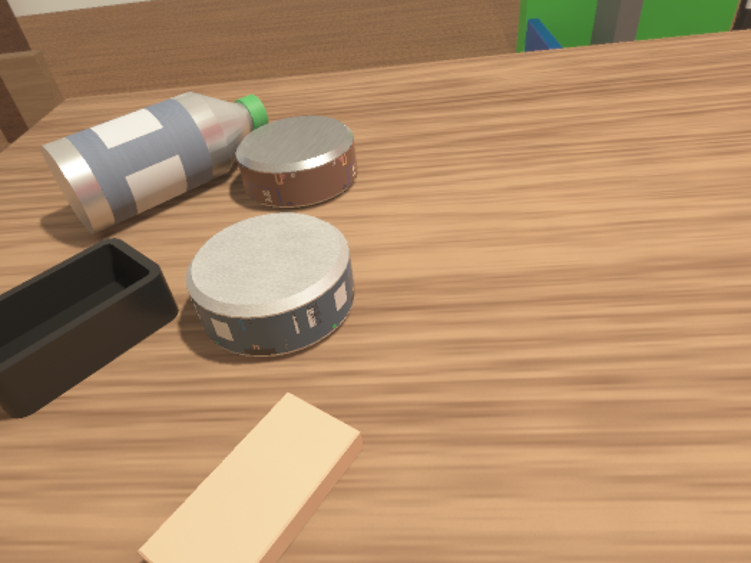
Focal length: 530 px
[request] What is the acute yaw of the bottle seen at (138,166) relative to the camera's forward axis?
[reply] 51 degrees.
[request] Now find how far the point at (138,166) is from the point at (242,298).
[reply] 0.163 metres.
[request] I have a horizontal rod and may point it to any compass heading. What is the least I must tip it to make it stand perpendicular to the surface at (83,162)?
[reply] 46 degrees.
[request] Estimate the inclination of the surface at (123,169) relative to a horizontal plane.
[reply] 69 degrees.
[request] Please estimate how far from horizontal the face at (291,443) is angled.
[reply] 0 degrees.
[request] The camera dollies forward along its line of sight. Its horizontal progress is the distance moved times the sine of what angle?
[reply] 50 degrees.
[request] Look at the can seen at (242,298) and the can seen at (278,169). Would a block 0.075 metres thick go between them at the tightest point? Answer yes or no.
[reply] No.
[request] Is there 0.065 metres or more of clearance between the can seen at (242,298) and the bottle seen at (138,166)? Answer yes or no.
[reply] Yes.
